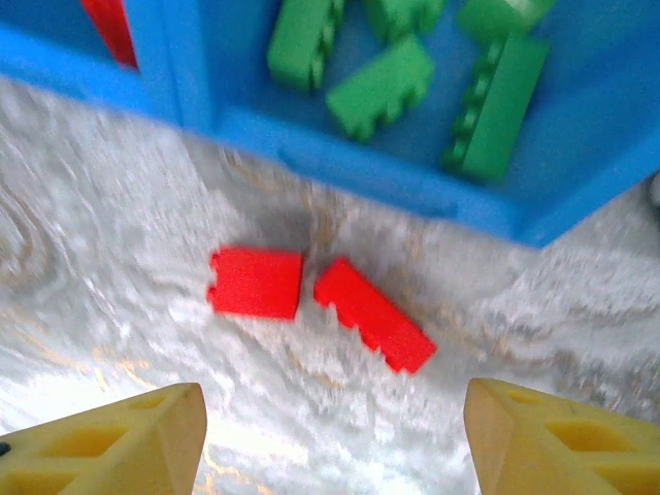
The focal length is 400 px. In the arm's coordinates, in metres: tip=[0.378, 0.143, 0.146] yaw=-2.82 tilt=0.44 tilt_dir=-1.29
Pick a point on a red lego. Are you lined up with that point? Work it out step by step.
Red lego: at (388, 330)
Going straight down, the gripper lands at: (329, 313)
Gap right in the picture ≈ 0.027 m
Gap up in the picture ≈ -0.004 m
Picture right, in the arm's axes = (cos(yaw), sin(yaw)) = (cos(-2.82), sin(-2.82)) = (-0.949, -0.316)
Picture up, in the arm's axes = (-sin(yaw), cos(yaw)) = (0.316, -0.949)
Move = gap right × picture right + gap up × picture up = 0.027 × (-0.949, -0.316) + (-0.004) × (0.316, -0.949) = (-0.027, -0.005) m
New position = tip + move = (0.378, 0.143) + (-0.027, -0.005) = (0.351, 0.138) m
Distance to move = √((-0.027)² + (-0.005)²) = 0.027 m
Lined up (within 0.02 m)? 0.027 ≥ 0.02, so no
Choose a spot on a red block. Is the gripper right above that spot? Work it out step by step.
Red block: at (258, 284)
Going straight down, the gripper lands at: (329, 313)
Gap right in the picture ≈ -0.033 m
Gap up in the picture ≈ 0.019 m
Picture right, in the arm's axes = (cos(yaw), sin(yaw)) = (cos(-2.82), sin(-2.82)) = (-0.949, -0.316)
Picture up, in the arm's axes = (-sin(yaw), cos(yaw)) = (0.316, -0.949)
Move = gap right × picture right + gap up × picture up = -0.033 × (-0.949, -0.316) + 0.019 × (0.316, -0.949) = (0.037, -0.008) m
New position = tip + move = (0.378, 0.143) + (0.037, -0.008) = (0.415, 0.135) m
Distance to move = √(0.037² + (-0.008)²) = 0.038 m
Lined up (within 0.02 m)? 0.038 ≥ 0.02, so no
